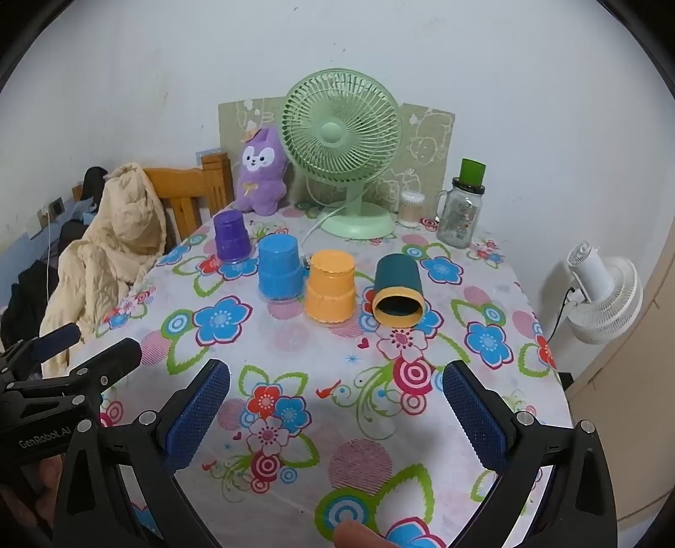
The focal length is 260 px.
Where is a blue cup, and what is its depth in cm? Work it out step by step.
Position in the image: (281, 270)
Opposite edges: (281, 300), (282, 233)
Size in the image = sqrt((282 - 281)^2 + (300 - 233)^2) = 67 px
Actual size ≈ 9.2 cm
Depth = focal length * actual size / size in the image = 260 * 9.2 / 67 = 35.7 cm
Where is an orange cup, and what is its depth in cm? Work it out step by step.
Position in the image: (328, 292)
Opposite edges: (330, 249), (330, 323)
Size in the image = 323 - 249 = 74 px
Actual size ≈ 9.1 cm
Depth = focal length * actual size / size in the image = 260 * 9.1 / 74 = 32.0 cm
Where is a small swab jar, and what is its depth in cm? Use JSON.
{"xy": [411, 210], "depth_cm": 55.3}
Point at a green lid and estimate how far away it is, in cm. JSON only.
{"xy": [472, 172], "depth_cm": 42.2}
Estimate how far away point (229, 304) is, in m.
0.357
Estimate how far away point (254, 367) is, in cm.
27.8
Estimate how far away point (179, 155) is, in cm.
61.8
